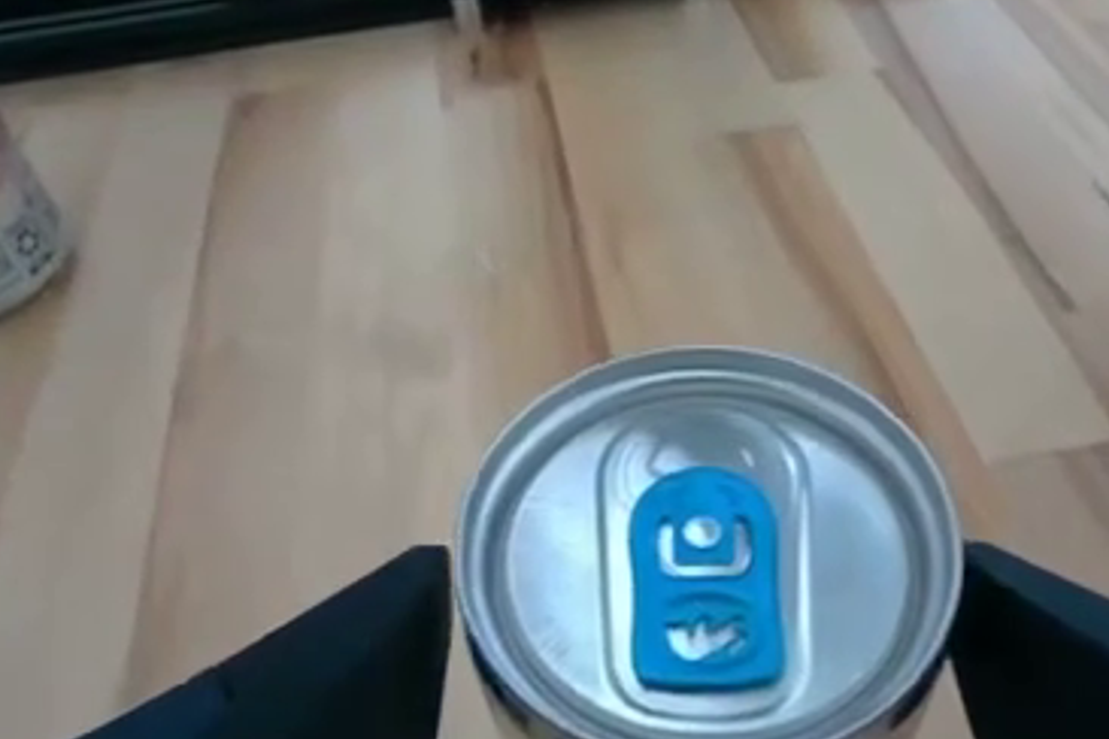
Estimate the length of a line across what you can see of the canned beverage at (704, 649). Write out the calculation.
Real size ≈ 4.4 cm
Edges: (474, 649), (943, 649)
Size in the image = 943 - 474 = 469 px
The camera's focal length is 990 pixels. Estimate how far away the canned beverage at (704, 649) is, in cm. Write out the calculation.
Distance from the camera = focal length · real size / size in the image = 990 · 4.4 / 469 = 9.3 cm
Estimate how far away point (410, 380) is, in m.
0.309
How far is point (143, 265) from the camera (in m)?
0.356
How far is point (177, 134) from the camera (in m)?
0.413
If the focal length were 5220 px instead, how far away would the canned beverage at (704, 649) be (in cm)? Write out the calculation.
Distance from the camera = focal length · real size / size in the image = 5220 · 4.4 / 469 = 49.0 cm
